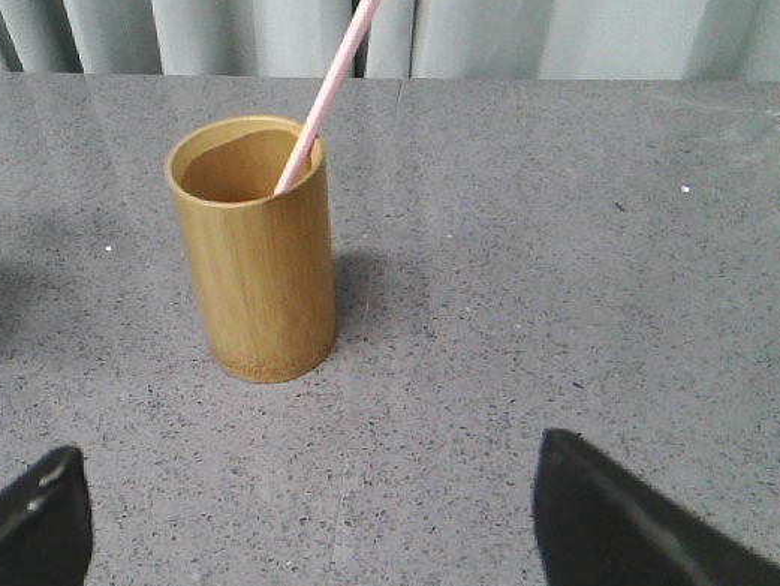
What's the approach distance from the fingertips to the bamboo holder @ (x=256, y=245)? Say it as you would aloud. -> Twenty-three centimetres
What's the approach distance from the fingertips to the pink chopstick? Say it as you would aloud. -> Twenty-seven centimetres
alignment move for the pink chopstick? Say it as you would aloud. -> Zero centimetres to the left / two centimetres up
